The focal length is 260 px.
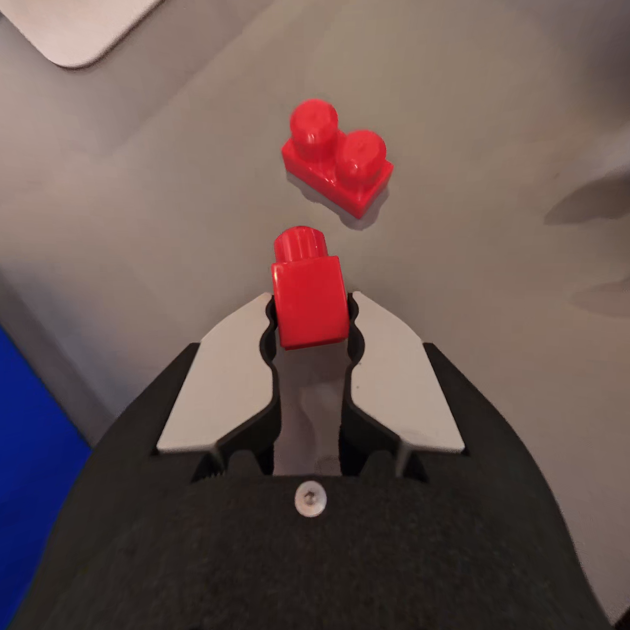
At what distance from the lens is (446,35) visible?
18.1cm

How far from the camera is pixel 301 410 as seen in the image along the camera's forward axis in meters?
0.16

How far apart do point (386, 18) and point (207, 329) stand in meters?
0.25

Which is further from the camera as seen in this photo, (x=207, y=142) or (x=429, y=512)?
(x=207, y=142)

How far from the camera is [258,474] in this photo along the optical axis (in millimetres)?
56

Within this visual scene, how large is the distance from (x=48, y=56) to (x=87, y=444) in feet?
0.93

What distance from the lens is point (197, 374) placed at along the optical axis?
0.08 metres

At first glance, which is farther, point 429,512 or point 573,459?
point 573,459

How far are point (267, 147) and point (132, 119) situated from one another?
0.10m

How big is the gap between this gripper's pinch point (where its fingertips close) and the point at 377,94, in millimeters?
152

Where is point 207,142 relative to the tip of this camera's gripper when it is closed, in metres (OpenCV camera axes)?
(-0.075, -0.112, 0.044)

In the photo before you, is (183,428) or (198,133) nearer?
(183,428)

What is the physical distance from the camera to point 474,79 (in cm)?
17.7

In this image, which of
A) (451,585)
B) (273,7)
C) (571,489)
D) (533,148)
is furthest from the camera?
(273,7)

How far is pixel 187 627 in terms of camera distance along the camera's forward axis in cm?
3.6

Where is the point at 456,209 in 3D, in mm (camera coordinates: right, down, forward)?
(91, -68, 169)

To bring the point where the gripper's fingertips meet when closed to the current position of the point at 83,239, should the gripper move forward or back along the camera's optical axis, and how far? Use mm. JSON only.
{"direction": "forward", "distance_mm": 43}

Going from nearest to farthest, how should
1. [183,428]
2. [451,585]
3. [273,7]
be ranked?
[451,585], [183,428], [273,7]

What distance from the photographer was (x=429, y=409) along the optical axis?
0.228ft

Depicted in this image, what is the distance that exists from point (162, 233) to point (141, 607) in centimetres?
19.2

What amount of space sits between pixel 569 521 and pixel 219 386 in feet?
0.68

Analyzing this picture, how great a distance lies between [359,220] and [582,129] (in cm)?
15.2

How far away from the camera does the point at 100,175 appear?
0.623 feet

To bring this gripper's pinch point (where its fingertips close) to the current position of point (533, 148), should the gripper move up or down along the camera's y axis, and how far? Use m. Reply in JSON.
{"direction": "up", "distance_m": 0.097}

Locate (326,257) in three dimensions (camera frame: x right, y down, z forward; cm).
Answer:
(0.5, -2.6, 11.8)

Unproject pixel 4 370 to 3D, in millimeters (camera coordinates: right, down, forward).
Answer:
(-186, 34, 158)

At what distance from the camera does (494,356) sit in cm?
15.9
